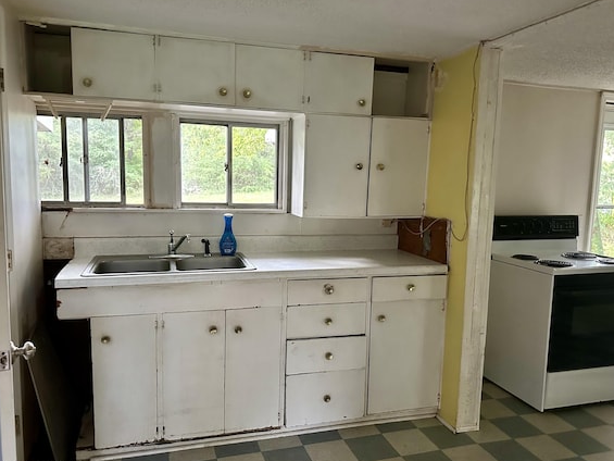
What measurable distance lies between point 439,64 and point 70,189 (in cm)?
227

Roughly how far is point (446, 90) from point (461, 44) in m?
0.32

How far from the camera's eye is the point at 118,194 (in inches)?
115

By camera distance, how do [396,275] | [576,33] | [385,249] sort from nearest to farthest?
[576,33] → [396,275] → [385,249]

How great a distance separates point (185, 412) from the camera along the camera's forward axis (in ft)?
8.29

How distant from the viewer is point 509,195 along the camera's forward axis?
3.58 meters

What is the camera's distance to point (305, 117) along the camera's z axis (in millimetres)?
2807

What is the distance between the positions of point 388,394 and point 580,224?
7.01ft

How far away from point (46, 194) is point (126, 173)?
1.47ft

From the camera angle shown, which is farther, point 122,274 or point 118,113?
point 118,113

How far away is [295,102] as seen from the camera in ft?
9.12

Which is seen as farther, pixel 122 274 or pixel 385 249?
pixel 385 249

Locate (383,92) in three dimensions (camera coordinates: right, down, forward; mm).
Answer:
(491, -887, 3190)

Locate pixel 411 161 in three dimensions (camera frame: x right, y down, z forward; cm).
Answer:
(64, -42, 302)

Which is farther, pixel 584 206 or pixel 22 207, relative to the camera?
pixel 584 206

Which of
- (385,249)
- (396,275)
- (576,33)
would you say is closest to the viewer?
(576,33)

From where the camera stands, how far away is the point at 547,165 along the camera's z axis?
11.9 feet

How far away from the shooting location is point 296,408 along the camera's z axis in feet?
8.85

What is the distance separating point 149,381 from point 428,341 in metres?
1.57

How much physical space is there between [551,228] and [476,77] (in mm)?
1534

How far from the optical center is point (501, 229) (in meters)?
3.43

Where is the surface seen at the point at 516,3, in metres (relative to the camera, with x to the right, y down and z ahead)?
(0.84, -0.90, 1.97)

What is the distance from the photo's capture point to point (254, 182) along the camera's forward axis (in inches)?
124
